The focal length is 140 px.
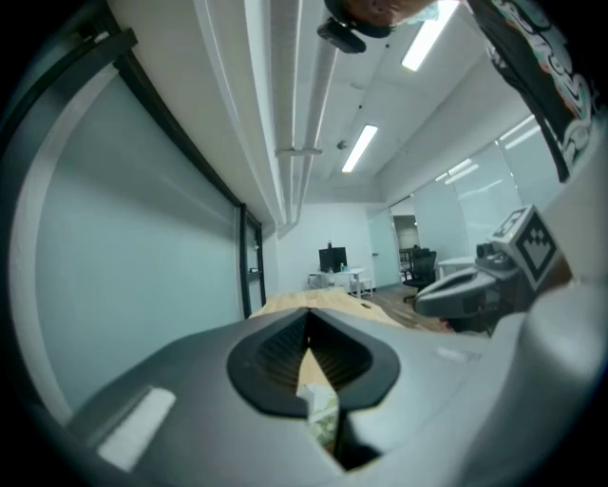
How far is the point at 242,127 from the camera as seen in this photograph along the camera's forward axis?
0.847m

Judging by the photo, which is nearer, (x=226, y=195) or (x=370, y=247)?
(x=226, y=195)

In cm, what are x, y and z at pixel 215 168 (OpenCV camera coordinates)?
(-70.8, -55.1, 95.6)

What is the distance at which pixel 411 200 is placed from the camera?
325.0 cm

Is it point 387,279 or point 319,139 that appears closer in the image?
point 319,139

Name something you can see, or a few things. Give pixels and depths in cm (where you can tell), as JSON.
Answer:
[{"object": "pack", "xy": [323, 412]}, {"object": "monitor", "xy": [332, 258], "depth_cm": 289.8}]

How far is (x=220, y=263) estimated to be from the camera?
1195 mm

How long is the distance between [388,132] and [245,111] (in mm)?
3342

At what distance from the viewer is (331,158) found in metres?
3.470

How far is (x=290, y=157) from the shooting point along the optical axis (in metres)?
1.268

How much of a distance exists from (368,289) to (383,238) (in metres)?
1.667

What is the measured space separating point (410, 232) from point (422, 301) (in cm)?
478.1

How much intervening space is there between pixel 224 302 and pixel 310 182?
160.94 inches

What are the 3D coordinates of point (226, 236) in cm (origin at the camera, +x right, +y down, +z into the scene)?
(-81.0, -2.4, 137.0)

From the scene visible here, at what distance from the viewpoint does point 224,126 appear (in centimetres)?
60.7

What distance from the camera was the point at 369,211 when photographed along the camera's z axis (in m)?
4.311

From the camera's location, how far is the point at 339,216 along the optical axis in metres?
4.190

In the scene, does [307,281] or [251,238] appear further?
[307,281]
